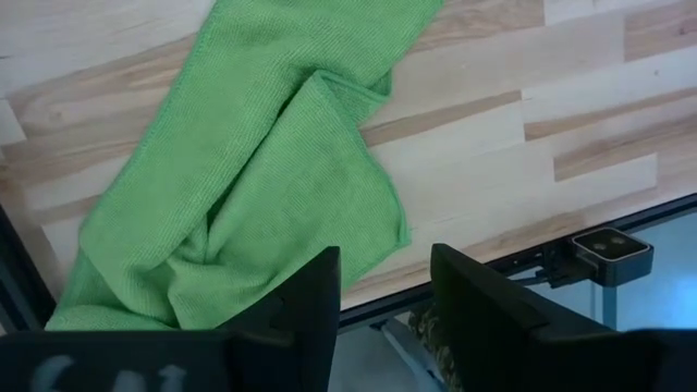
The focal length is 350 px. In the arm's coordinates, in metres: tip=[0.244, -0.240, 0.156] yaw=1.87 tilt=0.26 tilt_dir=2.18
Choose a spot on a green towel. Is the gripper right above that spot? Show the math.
Green towel: at (251, 185)
Spot straight below the gripper: (316, 172)
Error right in the picture ≈ -0.044 m
Error up in the picture ≈ -0.005 m
Picture right, in the arm's axes = (cos(yaw), sin(yaw)) = (cos(1.87), sin(1.87)) = (-0.295, 0.956)
Picture up, in the arm's axes = (-sin(yaw), cos(yaw)) = (-0.956, -0.295)
Move = error right * picture right + error up * picture up = -0.044 * (-0.295, 0.956) + (-0.005) * (-0.956, -0.295) = (0.018, -0.041) m
Goal = tip + move = (0.244, -0.240) + (0.018, -0.041) = (0.262, -0.281) m
Length of the move = sqrt(0.018^2 + (-0.041)^2) = 0.045 m
Lined up (within 0.02 m)? 0.045 >= 0.02, so no
